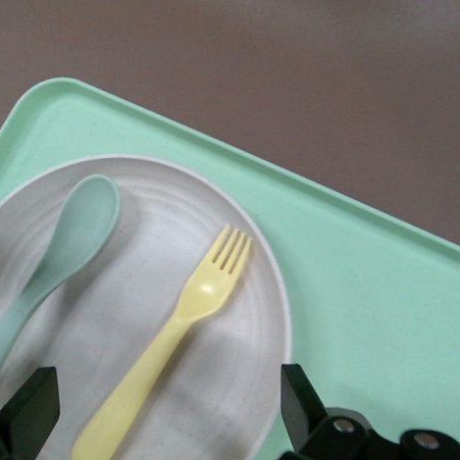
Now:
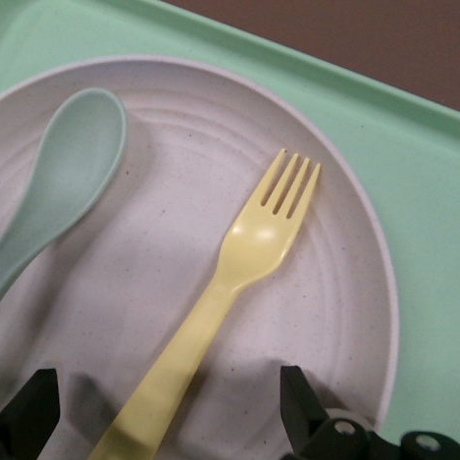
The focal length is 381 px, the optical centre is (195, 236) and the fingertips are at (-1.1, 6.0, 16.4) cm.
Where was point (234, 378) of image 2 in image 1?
[186, 384]
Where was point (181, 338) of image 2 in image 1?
[148, 354]
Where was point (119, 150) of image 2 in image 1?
[114, 219]
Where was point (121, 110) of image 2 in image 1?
[116, 191]
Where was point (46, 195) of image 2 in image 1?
[63, 247]
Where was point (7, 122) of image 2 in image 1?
[37, 194]
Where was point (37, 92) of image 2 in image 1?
[59, 174]
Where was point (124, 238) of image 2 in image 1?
[115, 279]
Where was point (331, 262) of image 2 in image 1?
[257, 306]
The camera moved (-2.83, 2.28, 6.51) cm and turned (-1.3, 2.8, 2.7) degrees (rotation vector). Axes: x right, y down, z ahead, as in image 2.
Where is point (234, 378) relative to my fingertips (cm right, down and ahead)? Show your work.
In image 1: (186, 384)
Lens distortion: small
Corrected for the turn = (186, 384) rotated by (1.3, -2.8, -2.7) degrees = (174, 375)
Parallax in x = 174 - 234 = -60 px
Pixels from centre = 174 - 195 = -21 px
Depth = (focal length · move right - pixels from centre · move ahead) / parallax = (381 · (-2.83) - (-21) · 6.51) / (-60) = (-1078.23 - (-136.71)) / (-60) = -941.52 / (-60) = 15.7 cm
Right of the camera = (x - centre x) · depth / focal length = (234 - 195) · 15.7 / 381 = 1.6 cm
Down from the camera = (y - centre y) · depth / focal length = (378 - 236) · 15.7 / 381 = 5.9 cm
Offset = (right, down, depth) - fingertips = (1.6, 5.9, 15.7) - (-1.1, 6.0, 16.4) = (2.7, -0.1, -0.7) cm
Between the fingers? maybe
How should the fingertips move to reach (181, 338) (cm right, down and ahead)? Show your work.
In image 1: (148, 354)
Lens distortion: small
Corrected for the turn = (148, 354) rotated by (1.3, -2.8, -2.7) degrees = (135, 348)
Parallax in x = 135 - 181 = -46 px
Pixels from centre = 135 - 195 = -60 px
Depth = (focal length · move right - pixels from centre · move ahead) / parallax = (381 · (-2.83) - (-60) · 6.51) / (-46) = (-1078.23 - (-390.6)) / (-46) = -687.63 / (-46) = 14.9 cm
Right of the camera = (x - centre x) · depth / focal length = (181 - 195) · 14.9 / 381 = -0.5 cm
Down from the camera = (y - centre y) · depth / focal length = (338 - 236) · 14.9 / 381 = 4.0 cm
Offset = (right, down, depth) - fingertips = (-0.5, 4.0, 14.9) - (-1.1, 6.0, 16.4) = (0.6, -2.0, -1.5) cm
Between the fingers? no
